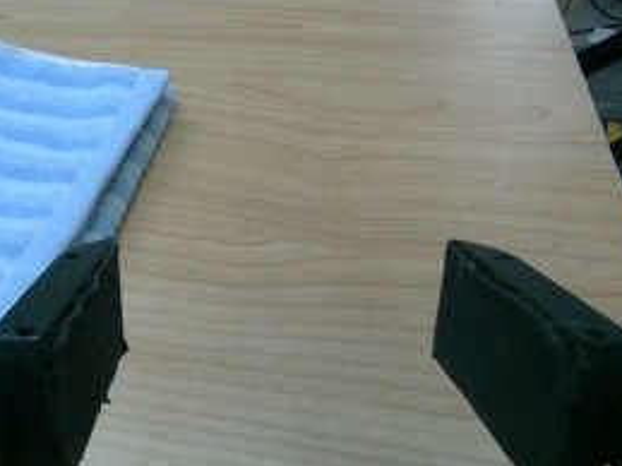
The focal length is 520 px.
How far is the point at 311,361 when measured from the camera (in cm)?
16.0

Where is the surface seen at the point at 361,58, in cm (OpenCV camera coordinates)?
(2.4, -8.7, 26.9)

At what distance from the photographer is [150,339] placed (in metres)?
0.161

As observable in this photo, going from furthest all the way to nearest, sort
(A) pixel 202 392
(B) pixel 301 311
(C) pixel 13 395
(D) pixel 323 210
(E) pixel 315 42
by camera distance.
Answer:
(E) pixel 315 42 > (D) pixel 323 210 > (B) pixel 301 311 > (A) pixel 202 392 > (C) pixel 13 395

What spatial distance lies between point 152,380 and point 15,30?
24.1 cm

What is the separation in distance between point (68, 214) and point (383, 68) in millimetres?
168

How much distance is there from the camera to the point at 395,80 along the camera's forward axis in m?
0.257

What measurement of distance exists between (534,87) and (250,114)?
13.1 centimetres

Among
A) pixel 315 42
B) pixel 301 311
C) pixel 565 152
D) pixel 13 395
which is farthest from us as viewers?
pixel 315 42

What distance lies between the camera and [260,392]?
152 mm

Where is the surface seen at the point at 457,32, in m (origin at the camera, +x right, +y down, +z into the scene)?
(0.075, -0.105, 0.287)

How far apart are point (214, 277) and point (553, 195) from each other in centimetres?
13.1

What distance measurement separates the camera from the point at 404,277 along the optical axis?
0.599 ft

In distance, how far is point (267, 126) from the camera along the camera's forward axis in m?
0.232

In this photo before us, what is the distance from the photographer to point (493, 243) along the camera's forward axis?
19.4 centimetres

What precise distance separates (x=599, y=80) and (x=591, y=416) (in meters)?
1.416

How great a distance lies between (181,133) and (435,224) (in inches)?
4.47

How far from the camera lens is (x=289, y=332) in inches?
6.53

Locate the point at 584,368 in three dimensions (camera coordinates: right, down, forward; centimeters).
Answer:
(3.4, 1.7, 7.0)

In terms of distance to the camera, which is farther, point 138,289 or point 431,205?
point 431,205

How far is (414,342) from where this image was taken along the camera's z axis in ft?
0.547

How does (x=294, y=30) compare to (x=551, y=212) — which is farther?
(x=294, y=30)

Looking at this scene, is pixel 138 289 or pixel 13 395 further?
pixel 138 289
